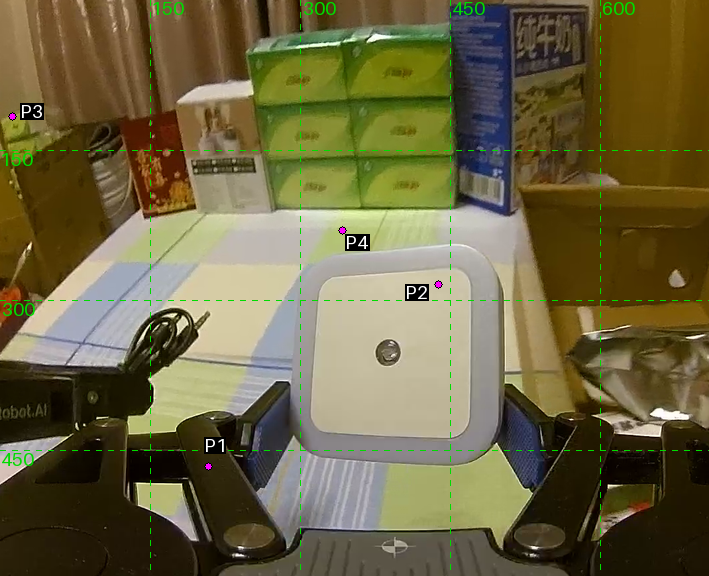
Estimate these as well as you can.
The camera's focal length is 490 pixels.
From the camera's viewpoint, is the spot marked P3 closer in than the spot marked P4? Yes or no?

no

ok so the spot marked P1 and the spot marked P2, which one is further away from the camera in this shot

the spot marked P2

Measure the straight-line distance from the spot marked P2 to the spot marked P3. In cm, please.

163cm

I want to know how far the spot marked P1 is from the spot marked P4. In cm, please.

58cm

